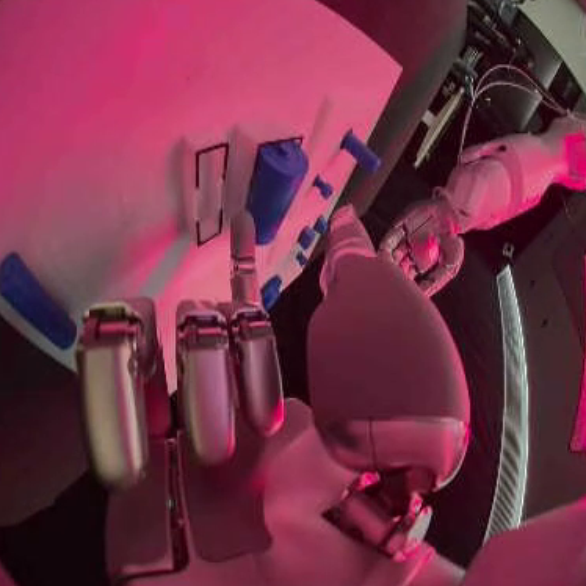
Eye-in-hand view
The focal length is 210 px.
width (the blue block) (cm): 2.7
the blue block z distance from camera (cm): 11.4
